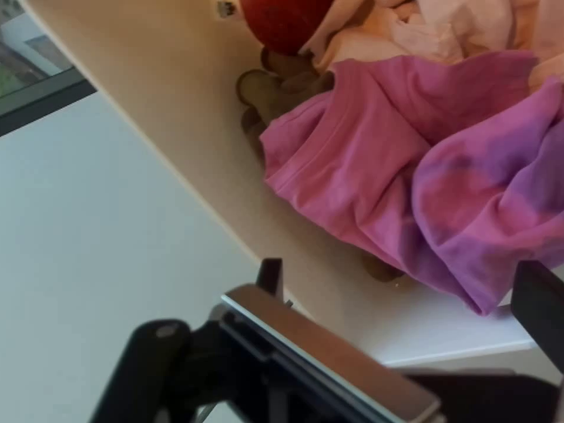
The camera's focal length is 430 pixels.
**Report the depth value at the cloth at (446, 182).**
24.2 cm

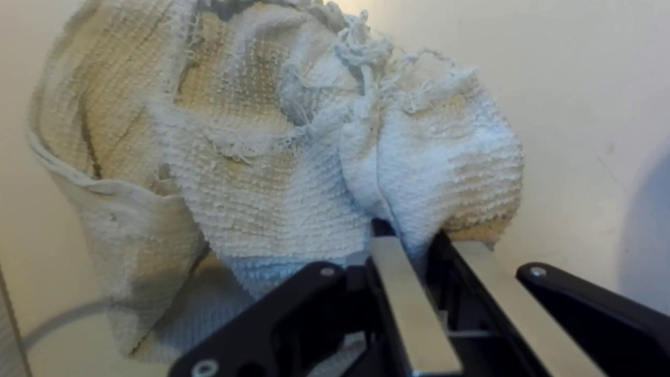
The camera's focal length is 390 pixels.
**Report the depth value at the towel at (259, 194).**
16.1 cm

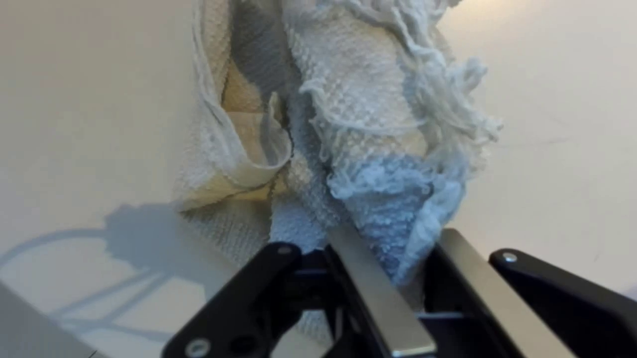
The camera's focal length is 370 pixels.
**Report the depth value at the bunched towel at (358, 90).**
12.0 cm

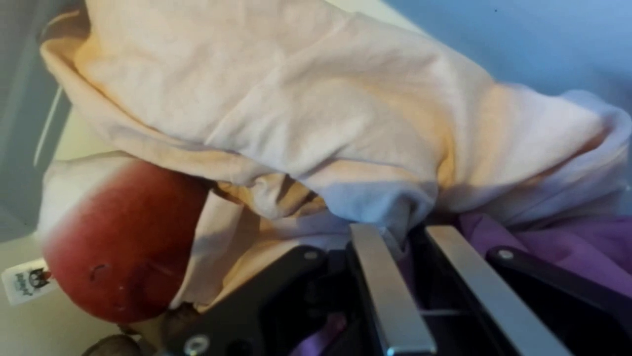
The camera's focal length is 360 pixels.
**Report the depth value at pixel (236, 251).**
18.2 cm

